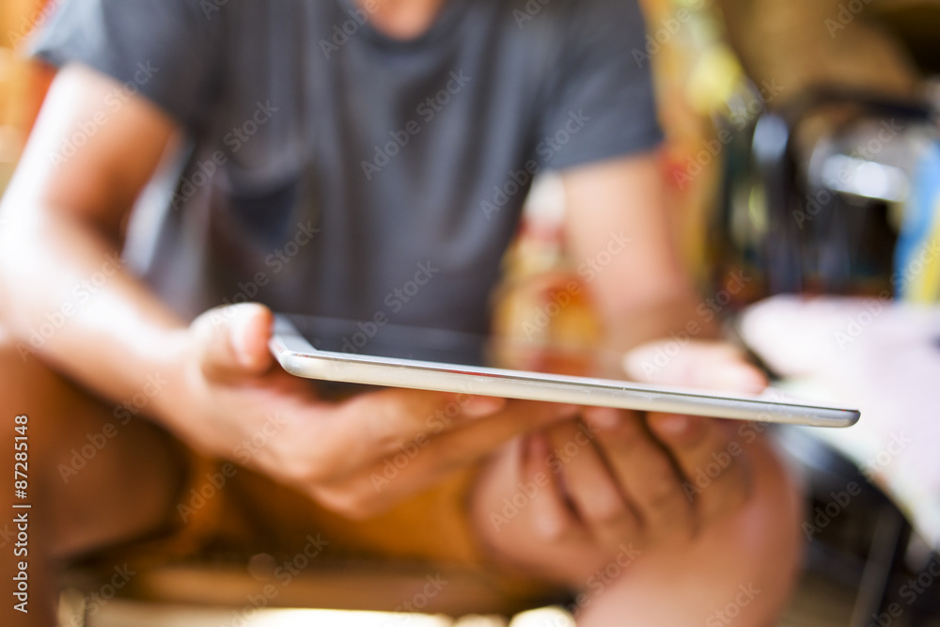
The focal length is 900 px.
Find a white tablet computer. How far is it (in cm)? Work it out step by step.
Pixel: (481, 376)
Opposite edges: (274, 338), (857, 418)
Apparent size = sqrt((857 - 274)**2 + (418 - 338)**2) = 588 px
Physical size ~ 23.0 cm
Depth = focal length * physical size / apparent size = 900 * 23.0 / 588 = 35.2 cm
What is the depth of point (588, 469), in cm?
43.1
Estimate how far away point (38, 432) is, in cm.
43.1
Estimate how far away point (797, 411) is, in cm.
35.9
